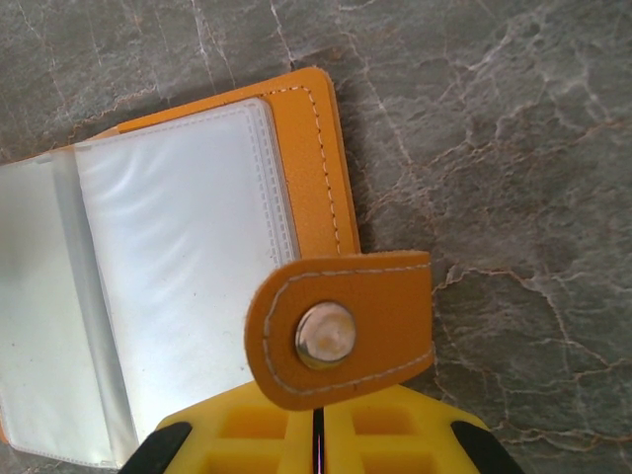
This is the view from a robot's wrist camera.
Looking at the surface at (x=180, y=326) and the surface at (x=610, y=453), the camera sits closer to the surface at (x=610, y=453).
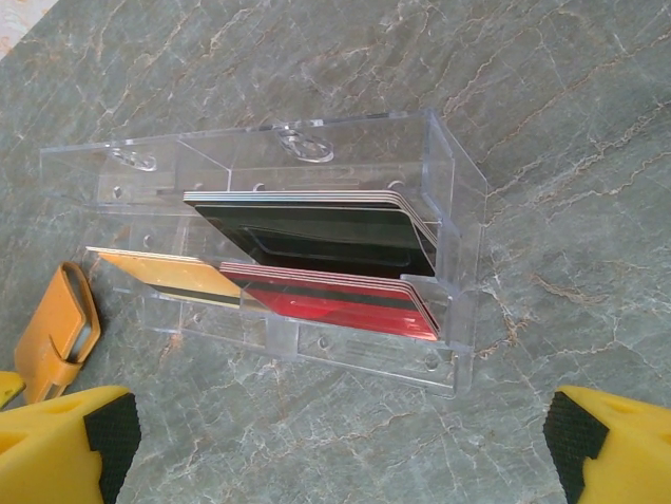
Looking at the surface at (x=570, y=33) and the surface at (x=35, y=408), the camera sits closer to the surface at (x=35, y=408).
